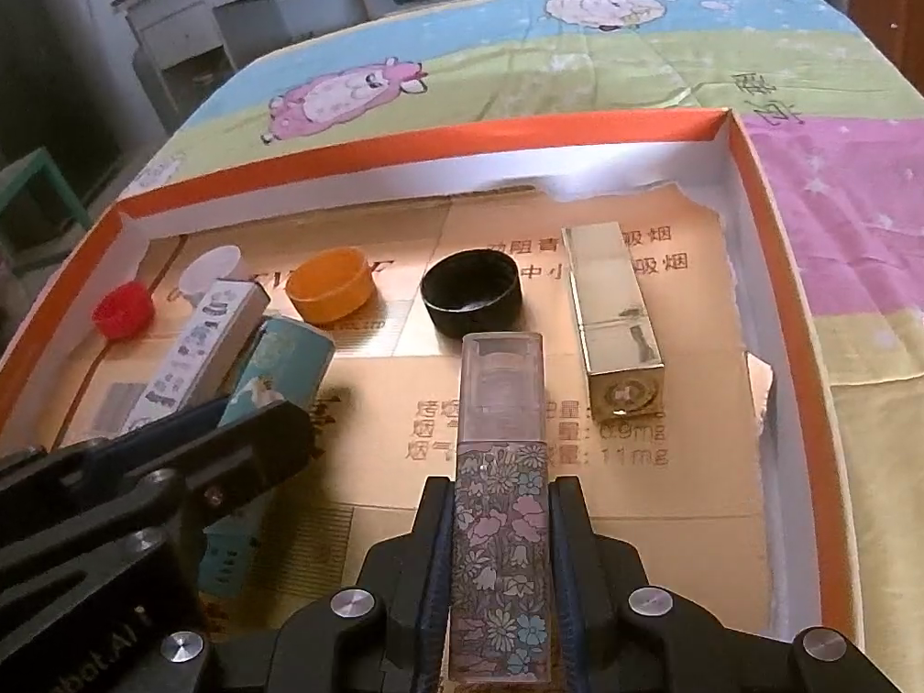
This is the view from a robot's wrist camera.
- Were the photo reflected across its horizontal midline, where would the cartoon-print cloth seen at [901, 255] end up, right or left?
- right
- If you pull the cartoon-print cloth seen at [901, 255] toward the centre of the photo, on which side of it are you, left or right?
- left
